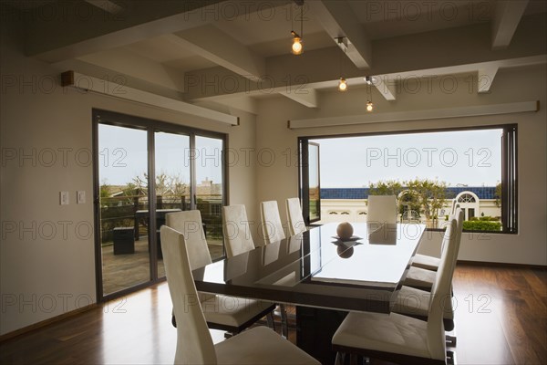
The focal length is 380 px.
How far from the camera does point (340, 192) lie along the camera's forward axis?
11.6 meters

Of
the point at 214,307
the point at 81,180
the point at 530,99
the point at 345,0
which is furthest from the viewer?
the point at 530,99

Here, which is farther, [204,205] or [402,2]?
[204,205]

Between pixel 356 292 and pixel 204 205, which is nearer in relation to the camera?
pixel 356 292

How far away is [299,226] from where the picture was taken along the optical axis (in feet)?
14.9

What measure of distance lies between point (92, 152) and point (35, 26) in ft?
3.89

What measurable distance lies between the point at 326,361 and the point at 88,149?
292 cm

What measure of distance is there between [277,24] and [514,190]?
4.07m

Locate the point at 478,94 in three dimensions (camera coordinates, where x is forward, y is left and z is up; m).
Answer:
(5.34, -2.89, 1.24)

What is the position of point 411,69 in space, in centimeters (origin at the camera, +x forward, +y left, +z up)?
(376, -137, 112)

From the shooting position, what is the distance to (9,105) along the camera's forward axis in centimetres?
308

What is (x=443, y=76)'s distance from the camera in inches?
214

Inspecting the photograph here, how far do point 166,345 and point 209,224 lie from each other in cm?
289

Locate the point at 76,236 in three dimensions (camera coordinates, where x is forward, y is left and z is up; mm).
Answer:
(3590, 1869, -514)

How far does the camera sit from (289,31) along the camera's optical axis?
367 centimetres

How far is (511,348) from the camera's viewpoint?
2744mm

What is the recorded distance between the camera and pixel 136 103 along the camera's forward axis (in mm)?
4230

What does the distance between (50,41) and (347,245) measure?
291 centimetres

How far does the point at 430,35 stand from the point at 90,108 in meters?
3.42

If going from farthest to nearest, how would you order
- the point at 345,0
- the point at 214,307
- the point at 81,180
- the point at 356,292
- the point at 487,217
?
the point at 487,217 > the point at 81,180 > the point at 345,0 > the point at 214,307 > the point at 356,292

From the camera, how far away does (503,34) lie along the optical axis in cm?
309

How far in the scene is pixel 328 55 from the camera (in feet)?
13.5

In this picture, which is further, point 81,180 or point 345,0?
point 81,180
